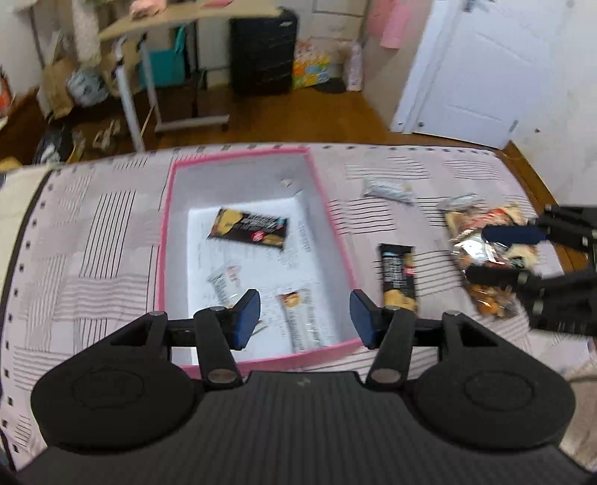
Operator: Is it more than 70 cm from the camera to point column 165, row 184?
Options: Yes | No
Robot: No
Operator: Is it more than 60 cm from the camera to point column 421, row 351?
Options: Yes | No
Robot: No
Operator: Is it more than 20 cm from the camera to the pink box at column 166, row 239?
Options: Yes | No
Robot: Yes
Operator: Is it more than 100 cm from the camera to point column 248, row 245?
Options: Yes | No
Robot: No
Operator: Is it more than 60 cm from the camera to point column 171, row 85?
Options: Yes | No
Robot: Yes
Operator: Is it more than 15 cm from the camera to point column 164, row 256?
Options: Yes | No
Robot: Yes
